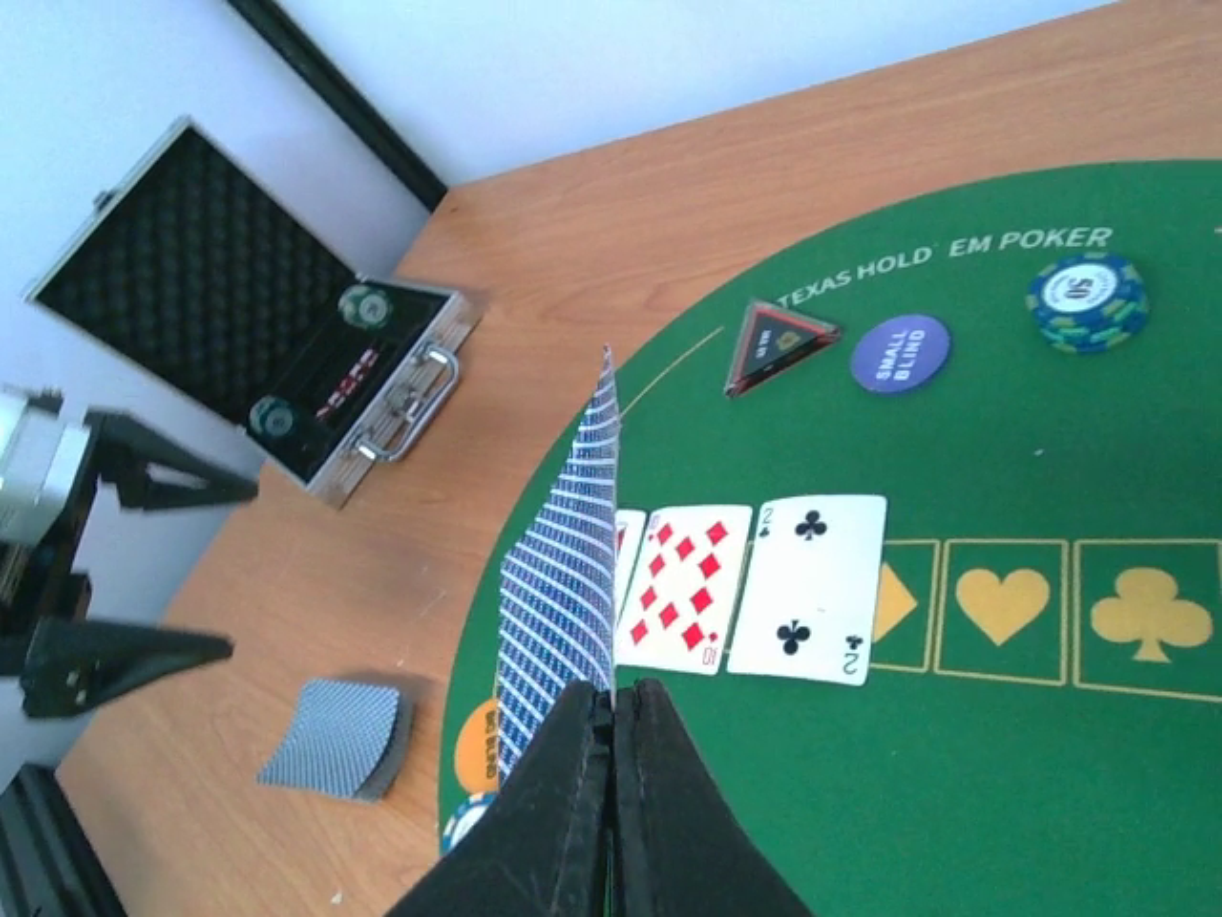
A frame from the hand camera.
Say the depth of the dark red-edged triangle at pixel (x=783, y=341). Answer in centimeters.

About 40.7 centimeters.

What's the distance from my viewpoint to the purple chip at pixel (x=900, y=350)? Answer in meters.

The camera is 0.363 meters from the purple chip at pixel (x=900, y=350).

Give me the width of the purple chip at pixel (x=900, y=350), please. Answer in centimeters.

About 4.6 centimeters.

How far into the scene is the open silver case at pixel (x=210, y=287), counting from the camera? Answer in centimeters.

Close to 69.1 centimeters.

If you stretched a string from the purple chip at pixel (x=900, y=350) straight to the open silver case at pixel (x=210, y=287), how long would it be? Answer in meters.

About 0.619 meters apart.

